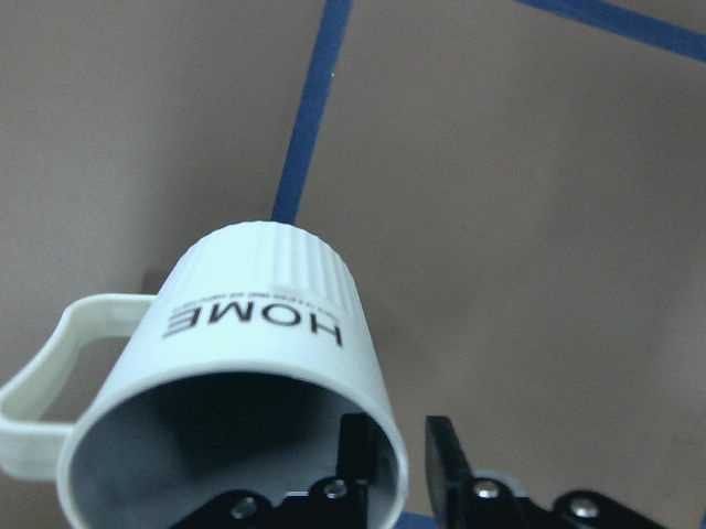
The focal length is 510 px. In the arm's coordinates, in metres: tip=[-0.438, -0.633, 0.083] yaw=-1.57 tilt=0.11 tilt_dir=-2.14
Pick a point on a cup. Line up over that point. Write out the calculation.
Cup: at (244, 364)
Going straight down, the gripper lands at: (395, 449)
Error right in the picture: about -0.041 m
Error up in the picture: about 0.042 m
Picture right, in the arm's axes = (cos(yaw), sin(yaw)) = (cos(-1.57), sin(-1.57)) = (0.001, -1.000)
Picture up, in the arm's axes = (-sin(yaw), cos(yaw)) = (1.000, 0.001)
Move = error right * picture right + error up * picture up = -0.041 * (0.001, -1.000) + 0.042 * (1.000, 0.001) = (0.042, 0.041) m
Goal = tip + move = (-0.438, -0.633) + (0.042, 0.041) = (-0.396, -0.592) m
Length of the move = sqrt(0.042^2 + 0.041^2) = 0.059 m
Lined up before moving (within 0.02 m)? 0.059 >= 0.02, so no
